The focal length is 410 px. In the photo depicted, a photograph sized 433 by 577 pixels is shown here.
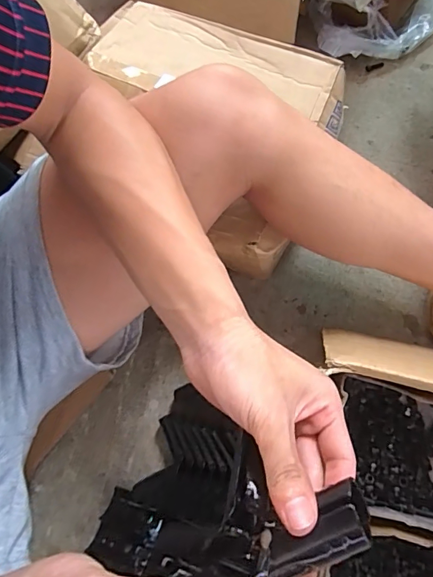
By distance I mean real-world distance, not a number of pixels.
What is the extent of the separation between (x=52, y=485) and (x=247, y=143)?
0.461 meters

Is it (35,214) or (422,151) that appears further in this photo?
(422,151)

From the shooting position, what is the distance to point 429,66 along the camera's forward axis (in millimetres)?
544

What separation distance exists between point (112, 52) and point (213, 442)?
491 millimetres

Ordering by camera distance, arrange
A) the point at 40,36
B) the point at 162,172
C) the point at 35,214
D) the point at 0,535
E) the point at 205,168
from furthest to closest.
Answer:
the point at 0,535 > the point at 35,214 > the point at 205,168 > the point at 162,172 > the point at 40,36

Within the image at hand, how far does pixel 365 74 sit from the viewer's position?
0.572 metres

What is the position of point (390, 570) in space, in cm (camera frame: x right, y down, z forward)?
(19.3, 28.9, 48.3)

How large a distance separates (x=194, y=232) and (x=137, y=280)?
0.177ft

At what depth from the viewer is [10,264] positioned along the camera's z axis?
1.401 ft

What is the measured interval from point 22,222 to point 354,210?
1.032ft

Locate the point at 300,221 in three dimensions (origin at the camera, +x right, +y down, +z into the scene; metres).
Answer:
(0.088, -0.073, 0.410)

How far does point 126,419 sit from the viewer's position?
1.910 ft

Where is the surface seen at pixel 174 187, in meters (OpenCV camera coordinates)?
(-0.030, -0.083, 0.320)

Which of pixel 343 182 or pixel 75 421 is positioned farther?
pixel 75 421

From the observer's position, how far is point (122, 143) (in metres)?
0.314

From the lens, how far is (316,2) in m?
0.540

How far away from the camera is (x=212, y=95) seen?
1.131ft

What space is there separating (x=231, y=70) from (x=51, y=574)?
1.233 feet

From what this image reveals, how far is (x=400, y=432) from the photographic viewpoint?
0.483 metres

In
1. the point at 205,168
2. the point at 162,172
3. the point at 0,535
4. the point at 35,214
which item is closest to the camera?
the point at 162,172

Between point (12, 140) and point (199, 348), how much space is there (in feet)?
1.447

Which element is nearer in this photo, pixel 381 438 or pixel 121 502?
pixel 381 438

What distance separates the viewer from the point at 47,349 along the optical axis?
18.33 inches
